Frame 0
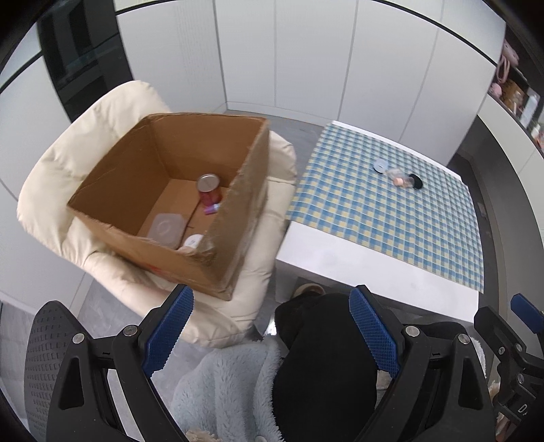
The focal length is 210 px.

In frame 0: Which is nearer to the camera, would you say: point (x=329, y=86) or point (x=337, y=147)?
point (x=337, y=147)
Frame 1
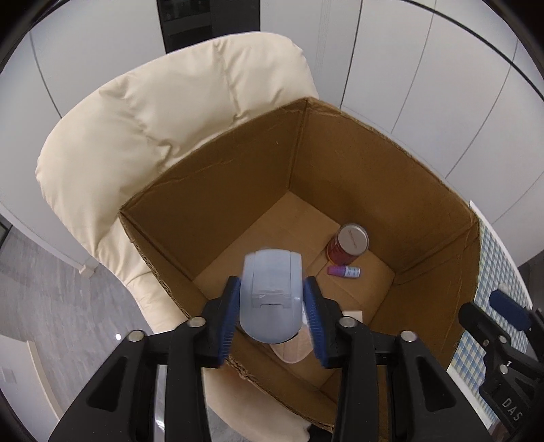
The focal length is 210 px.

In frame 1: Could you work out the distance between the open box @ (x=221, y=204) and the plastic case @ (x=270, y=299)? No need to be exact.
7 in
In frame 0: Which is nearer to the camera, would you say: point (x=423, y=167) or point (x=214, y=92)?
point (x=423, y=167)
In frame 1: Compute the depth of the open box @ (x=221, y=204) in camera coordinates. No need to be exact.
11 in
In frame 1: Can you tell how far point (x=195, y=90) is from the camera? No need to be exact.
10 in
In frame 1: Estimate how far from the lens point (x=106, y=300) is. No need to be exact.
27 in
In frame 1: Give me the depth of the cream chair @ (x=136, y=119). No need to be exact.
9 in
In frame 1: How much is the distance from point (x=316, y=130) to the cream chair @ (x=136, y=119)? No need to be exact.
10 in
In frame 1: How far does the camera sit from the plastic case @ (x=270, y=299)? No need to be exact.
4 in
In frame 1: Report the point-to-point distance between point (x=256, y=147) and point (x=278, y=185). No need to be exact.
5 in
